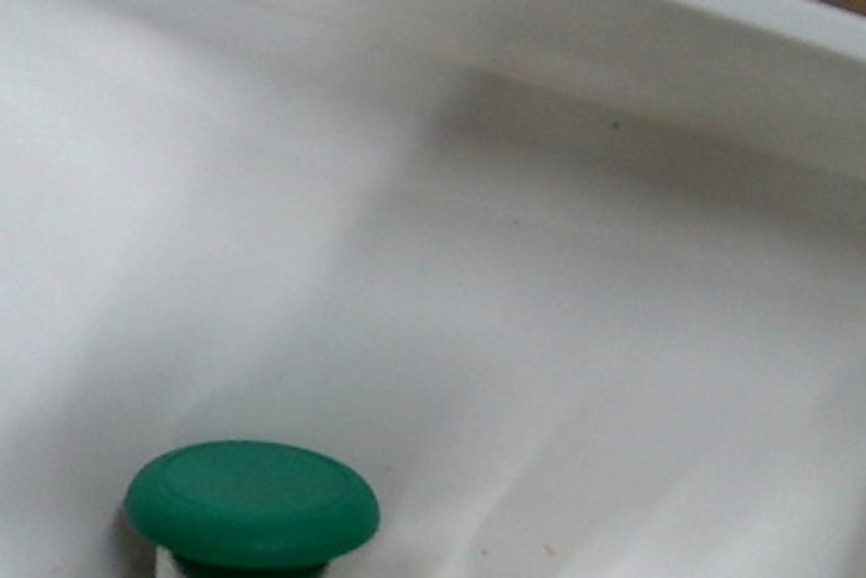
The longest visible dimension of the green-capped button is 0.037 m.
